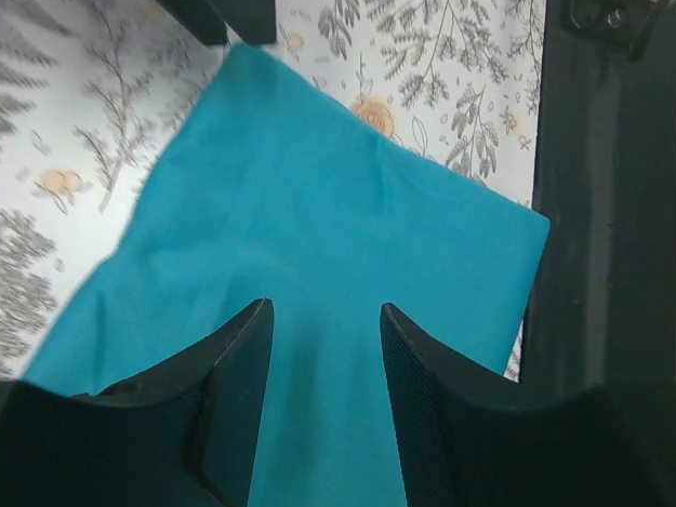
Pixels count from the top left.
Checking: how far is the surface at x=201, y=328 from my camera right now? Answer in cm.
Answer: Close to 18.3 cm.
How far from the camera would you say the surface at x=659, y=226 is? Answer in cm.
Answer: I'd say 30.5 cm.
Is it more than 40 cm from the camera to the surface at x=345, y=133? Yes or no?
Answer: no
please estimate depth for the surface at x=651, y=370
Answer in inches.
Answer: Somewhere near 11.3 in.
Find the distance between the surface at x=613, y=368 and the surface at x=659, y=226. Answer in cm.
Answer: It's about 10.9 cm.
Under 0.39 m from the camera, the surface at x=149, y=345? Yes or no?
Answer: yes
